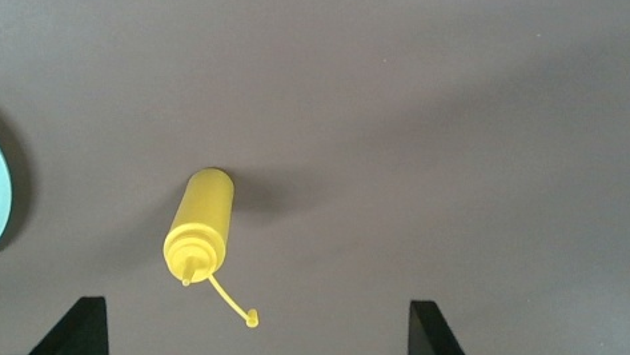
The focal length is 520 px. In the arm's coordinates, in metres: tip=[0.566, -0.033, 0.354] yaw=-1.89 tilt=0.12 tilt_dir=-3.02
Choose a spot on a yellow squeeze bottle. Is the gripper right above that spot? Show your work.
Yellow squeeze bottle: at (196, 240)
Going straight down, the gripper lands at: (262, 104)
Error right in the image ≈ -0.052 m
Error up in the image ≈ -0.078 m
Image right, in the arm's axes = (cos(yaw), sin(yaw)) = (cos(-1.89), sin(-1.89)) = (-0.314, -0.949)
Image up, in the arm's axes = (-sin(yaw), cos(yaw)) = (0.949, -0.314)
Move = error right · image right + error up · image up = -0.052 · (-0.314, -0.949) + (-0.078) · (0.949, -0.314) = (-0.058, 0.074) m
New position = tip + move = (0.566, -0.033) + (-0.058, 0.074) = (0.508, 0.041) m
Distance to move = √((-0.058)² + 0.074²) = 0.094 m
Lined up (within 0.02 m)? 0.094 ≥ 0.02, so no
